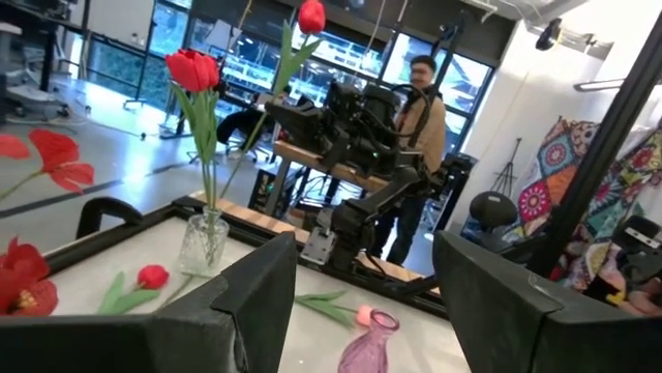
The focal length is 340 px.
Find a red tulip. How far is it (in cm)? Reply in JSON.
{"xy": [191, 66], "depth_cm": 40.4}
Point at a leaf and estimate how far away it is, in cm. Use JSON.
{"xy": [139, 296], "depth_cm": 43.5}
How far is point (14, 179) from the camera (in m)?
2.19
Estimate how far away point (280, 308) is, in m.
0.09
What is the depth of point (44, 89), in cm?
361.8
